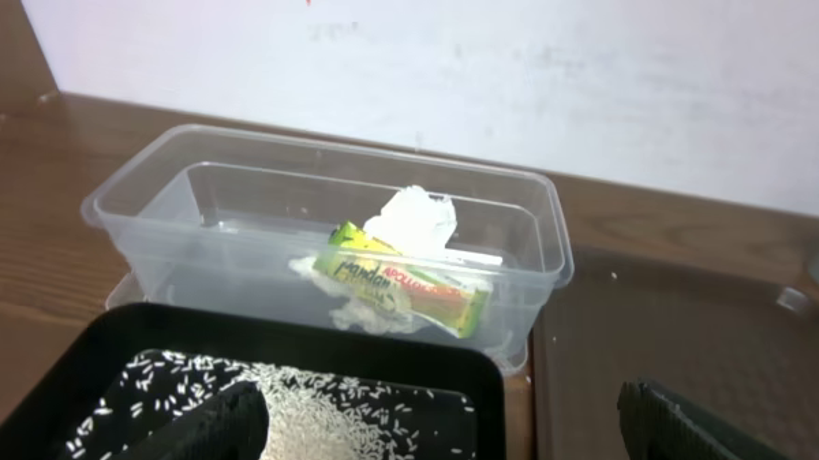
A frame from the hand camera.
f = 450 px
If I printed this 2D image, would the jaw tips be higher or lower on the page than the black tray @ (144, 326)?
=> lower
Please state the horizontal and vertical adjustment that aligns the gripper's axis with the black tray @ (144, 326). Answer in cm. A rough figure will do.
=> left 21 cm, down 11 cm
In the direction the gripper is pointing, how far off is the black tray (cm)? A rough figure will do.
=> roughly 18 cm
